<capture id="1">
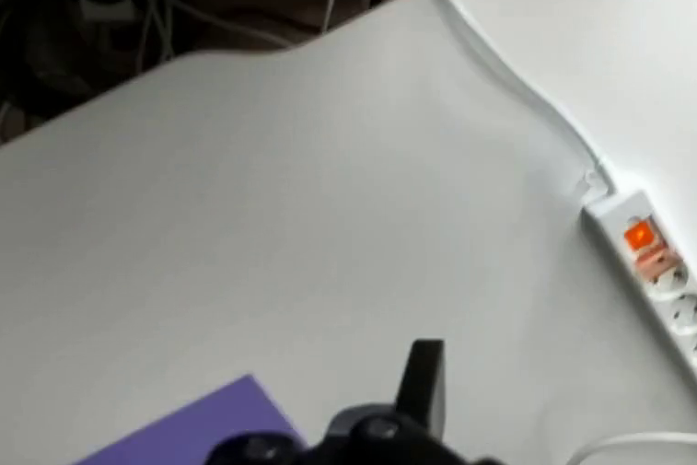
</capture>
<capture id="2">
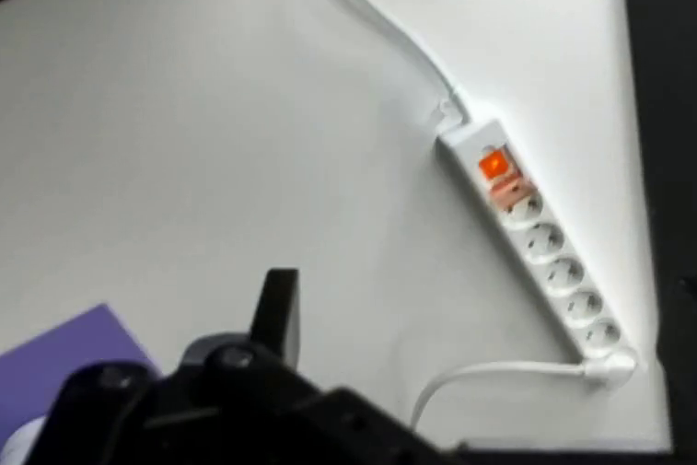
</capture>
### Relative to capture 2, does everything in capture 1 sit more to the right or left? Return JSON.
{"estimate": "right"}

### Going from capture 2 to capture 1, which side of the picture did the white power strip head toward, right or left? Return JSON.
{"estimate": "right"}

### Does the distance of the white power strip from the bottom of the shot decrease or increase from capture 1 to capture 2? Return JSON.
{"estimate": "increase"}

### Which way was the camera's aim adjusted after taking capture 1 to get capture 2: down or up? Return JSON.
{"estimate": "down"}

